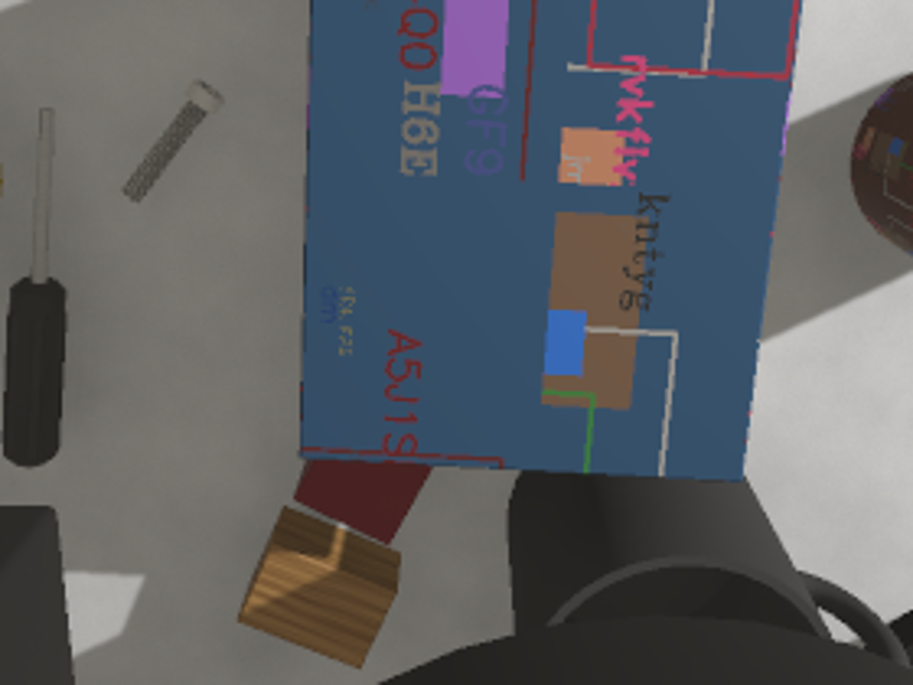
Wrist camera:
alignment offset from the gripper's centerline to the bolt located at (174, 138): Left: 0.107 m / up: 0.014 m.
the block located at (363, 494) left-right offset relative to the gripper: Left: 0.044 m.
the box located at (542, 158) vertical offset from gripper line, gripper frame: Up: 0.021 m.
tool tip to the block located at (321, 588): 0.298 m.
